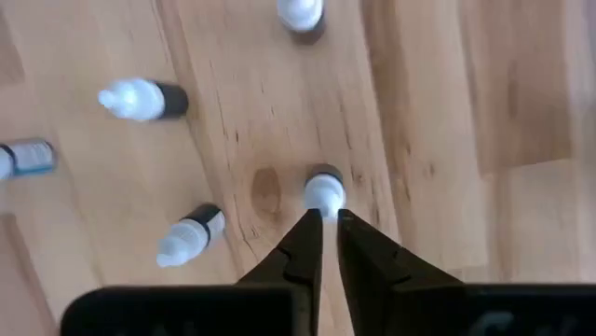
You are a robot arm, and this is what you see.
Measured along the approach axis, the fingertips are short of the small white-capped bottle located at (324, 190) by 36 mm.
